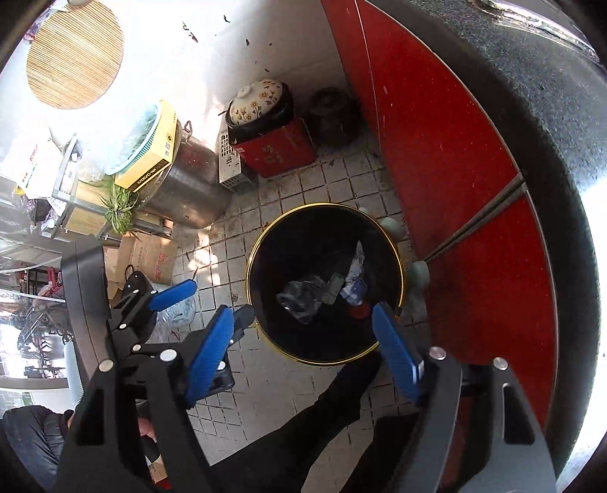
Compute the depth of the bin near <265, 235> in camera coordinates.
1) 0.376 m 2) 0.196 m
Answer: 1
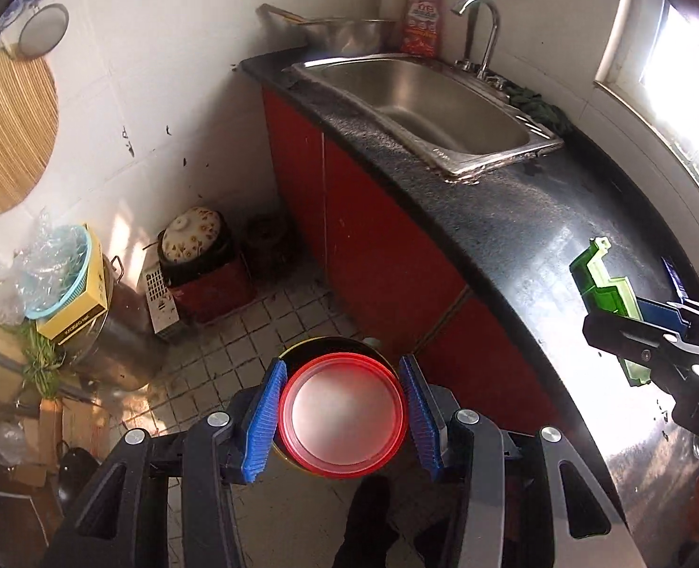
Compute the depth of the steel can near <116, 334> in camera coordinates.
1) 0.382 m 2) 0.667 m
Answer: 2
